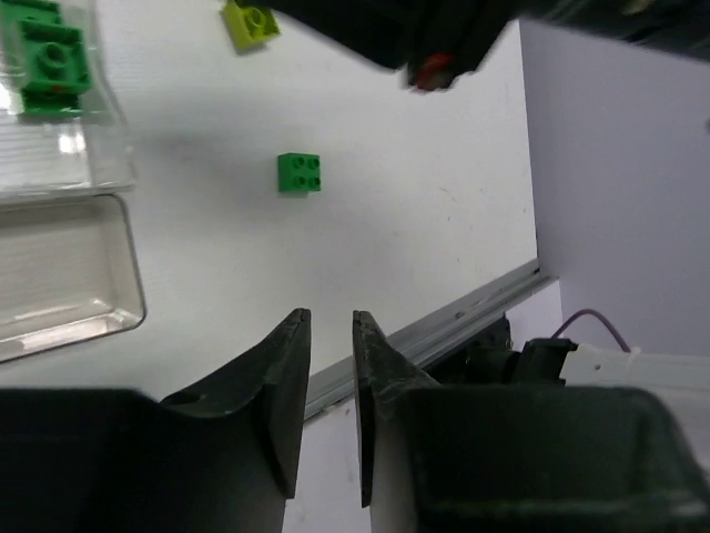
Question: If a waterline drawn on the image rose steadily from its bottom edge, which of the dark green lego at [300, 169] or the lime-yellow lego at [252, 27] would it reach last?
Answer: the lime-yellow lego

Question: If y coordinates were measured upward from the bottom edge of the photo, which of the lime-yellow lego at [252, 27] or the dark green lego at [300, 169] would have the smaller y?
Answer: the dark green lego

